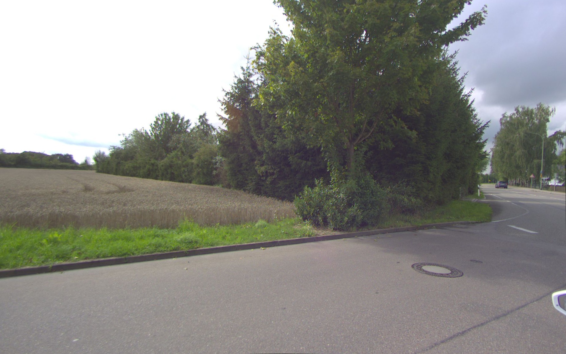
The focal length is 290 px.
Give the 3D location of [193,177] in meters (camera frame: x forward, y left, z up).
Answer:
(25.91, 8.22, 0.17)

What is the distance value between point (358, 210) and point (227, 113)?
14779mm

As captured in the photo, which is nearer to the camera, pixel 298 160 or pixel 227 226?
pixel 227 226

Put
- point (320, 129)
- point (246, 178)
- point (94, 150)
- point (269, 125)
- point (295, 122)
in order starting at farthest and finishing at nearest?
point (94, 150), point (246, 178), point (269, 125), point (320, 129), point (295, 122)

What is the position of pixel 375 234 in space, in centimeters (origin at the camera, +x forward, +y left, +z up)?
(762, -237, -139)

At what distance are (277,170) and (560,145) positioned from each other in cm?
7381

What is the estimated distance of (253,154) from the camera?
1808 centimetres

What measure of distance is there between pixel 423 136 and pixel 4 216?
42.2ft

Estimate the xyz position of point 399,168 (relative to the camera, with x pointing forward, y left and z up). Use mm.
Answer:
(11488, -4536, 425)

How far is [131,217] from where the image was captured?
702cm

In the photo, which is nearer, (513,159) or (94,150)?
(513,159)

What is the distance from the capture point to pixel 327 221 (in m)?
8.15

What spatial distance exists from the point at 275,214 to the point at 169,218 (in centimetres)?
314

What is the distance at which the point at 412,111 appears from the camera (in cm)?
952

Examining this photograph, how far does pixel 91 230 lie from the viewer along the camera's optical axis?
20.2ft

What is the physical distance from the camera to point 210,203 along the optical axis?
910 cm

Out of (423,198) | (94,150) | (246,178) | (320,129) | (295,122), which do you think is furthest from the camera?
(94,150)

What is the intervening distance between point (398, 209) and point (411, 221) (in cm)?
235

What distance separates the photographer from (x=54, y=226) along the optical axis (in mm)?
6062

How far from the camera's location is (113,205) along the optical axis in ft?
24.6

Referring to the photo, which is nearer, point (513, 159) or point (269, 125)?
point (269, 125)

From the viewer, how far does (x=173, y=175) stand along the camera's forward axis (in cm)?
2972

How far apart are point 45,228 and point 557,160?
8396cm
